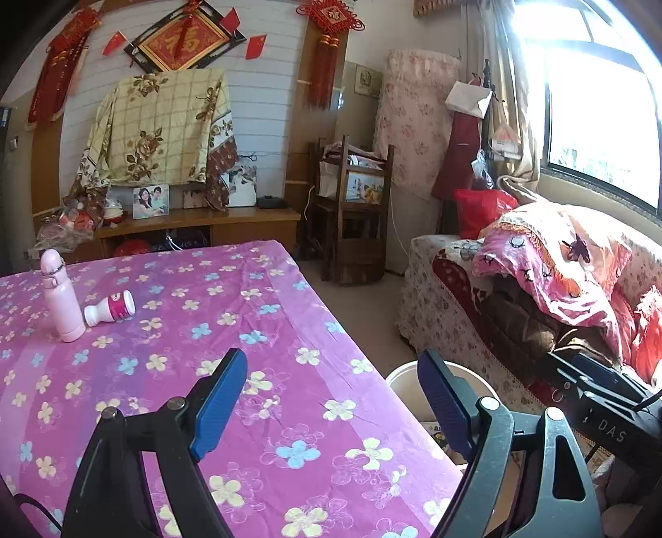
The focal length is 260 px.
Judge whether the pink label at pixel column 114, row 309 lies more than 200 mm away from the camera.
yes
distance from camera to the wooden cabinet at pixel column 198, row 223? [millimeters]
~1284 mm
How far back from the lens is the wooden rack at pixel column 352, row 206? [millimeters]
~1461 mm
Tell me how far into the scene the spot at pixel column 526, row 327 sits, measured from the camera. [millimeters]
~523 mm
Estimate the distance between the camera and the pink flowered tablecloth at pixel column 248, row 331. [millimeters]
~404 mm
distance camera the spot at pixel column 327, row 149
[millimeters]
~1455 mm
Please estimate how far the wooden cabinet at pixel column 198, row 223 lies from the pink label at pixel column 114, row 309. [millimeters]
~1090 mm
